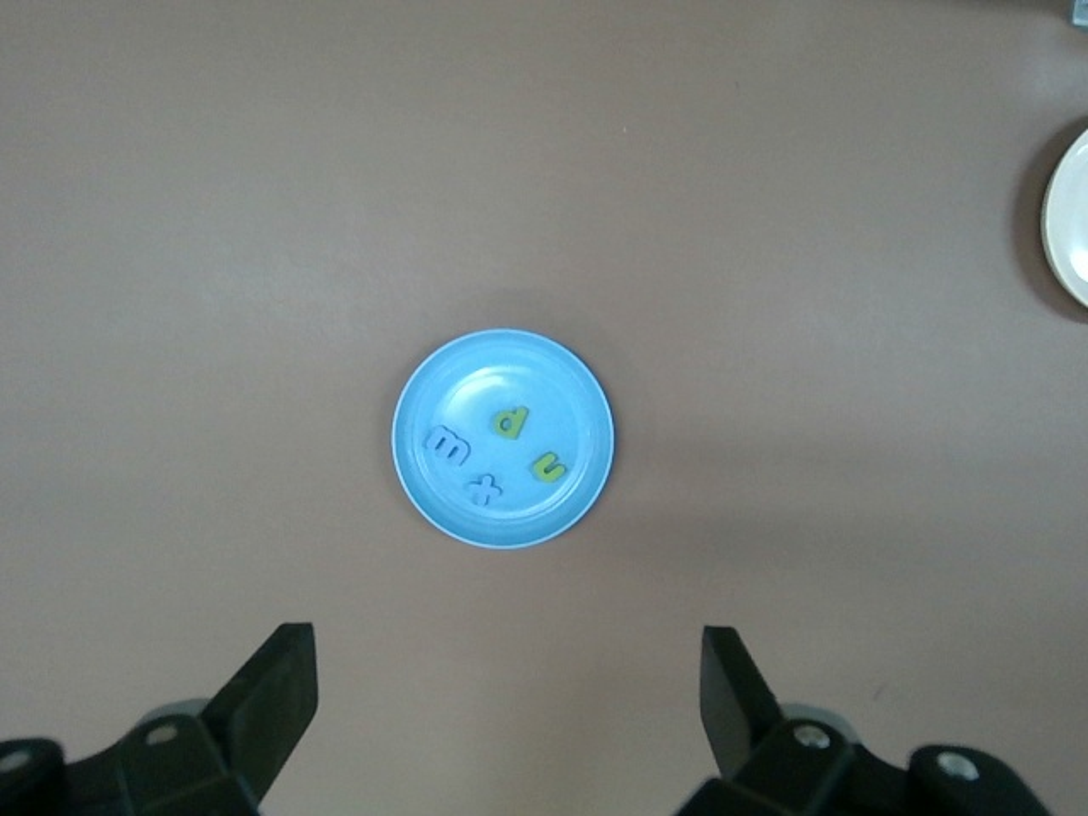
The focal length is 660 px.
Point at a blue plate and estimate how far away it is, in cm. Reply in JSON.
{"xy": [504, 434], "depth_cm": 61.4}
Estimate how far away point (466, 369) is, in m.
0.61
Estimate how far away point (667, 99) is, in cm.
59.7
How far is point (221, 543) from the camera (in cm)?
62.0
